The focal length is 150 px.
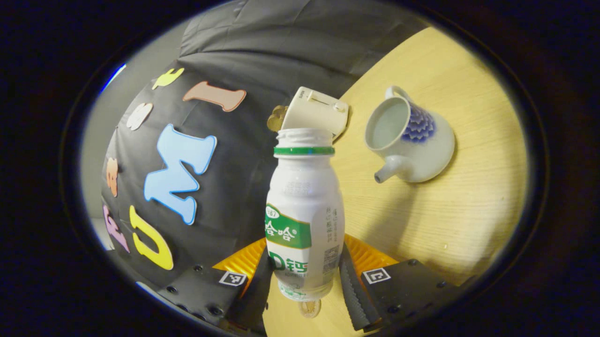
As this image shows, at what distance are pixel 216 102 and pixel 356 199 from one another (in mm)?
618

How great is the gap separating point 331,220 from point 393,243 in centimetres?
15.1

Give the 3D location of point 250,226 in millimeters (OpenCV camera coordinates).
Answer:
(-173, 220, 479)

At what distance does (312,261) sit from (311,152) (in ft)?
0.268

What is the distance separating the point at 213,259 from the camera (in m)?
0.428

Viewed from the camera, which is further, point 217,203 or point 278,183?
point 217,203

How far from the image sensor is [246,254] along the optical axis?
0.099 meters

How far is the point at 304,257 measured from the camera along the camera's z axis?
0.272 feet

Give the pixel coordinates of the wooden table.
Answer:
[468, 210]

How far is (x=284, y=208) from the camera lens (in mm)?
83

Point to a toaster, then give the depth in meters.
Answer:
(316, 112), 0.350 meters

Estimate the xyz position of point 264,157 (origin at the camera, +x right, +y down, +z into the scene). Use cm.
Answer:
(-12.1, -5.6, 50.8)

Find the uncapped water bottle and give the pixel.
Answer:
(304, 210)

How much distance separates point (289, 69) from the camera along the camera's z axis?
0.544 metres

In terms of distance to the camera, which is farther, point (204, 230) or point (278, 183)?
point (204, 230)

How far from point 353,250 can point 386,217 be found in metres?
0.126

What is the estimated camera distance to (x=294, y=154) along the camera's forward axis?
8.2 centimetres

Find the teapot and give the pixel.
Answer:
(412, 140)

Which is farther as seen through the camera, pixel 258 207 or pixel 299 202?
pixel 258 207

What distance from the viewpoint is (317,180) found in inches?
3.33

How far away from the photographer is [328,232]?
8.6 cm
